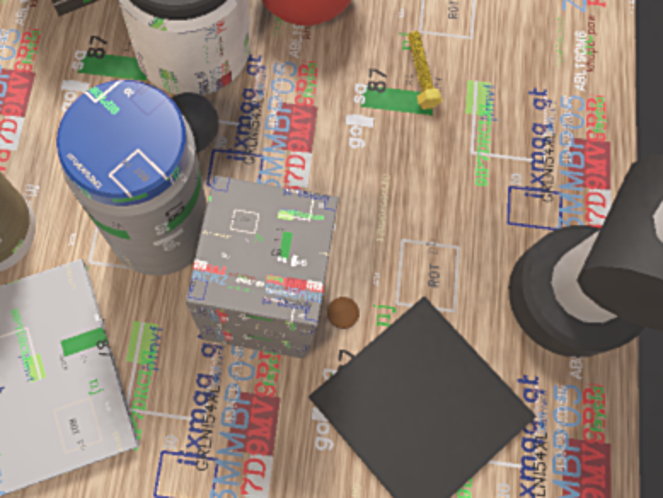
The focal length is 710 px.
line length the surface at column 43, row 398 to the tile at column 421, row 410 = 0.25 meters
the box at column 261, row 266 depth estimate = 0.37 meters
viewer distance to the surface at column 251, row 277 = 0.37 meters
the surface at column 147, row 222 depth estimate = 0.38 meters
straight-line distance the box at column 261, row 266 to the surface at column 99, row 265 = 0.17 meters
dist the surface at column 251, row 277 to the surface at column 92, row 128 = 0.11 meters
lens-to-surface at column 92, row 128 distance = 0.35 meters
